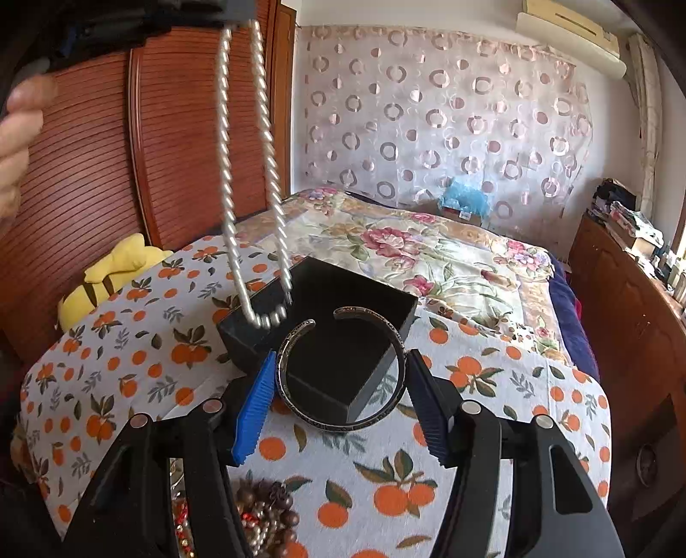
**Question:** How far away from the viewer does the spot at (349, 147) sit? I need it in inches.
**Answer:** 73.9 inches

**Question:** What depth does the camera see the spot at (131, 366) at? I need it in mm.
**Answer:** 213 millimeters

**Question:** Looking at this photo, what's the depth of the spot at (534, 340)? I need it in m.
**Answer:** 0.626 meters

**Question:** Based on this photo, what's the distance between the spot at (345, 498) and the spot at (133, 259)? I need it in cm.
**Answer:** 68.7 centimeters

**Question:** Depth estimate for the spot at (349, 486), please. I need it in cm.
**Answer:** 15.2 centimeters

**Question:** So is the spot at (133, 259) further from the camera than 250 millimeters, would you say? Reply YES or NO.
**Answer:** YES

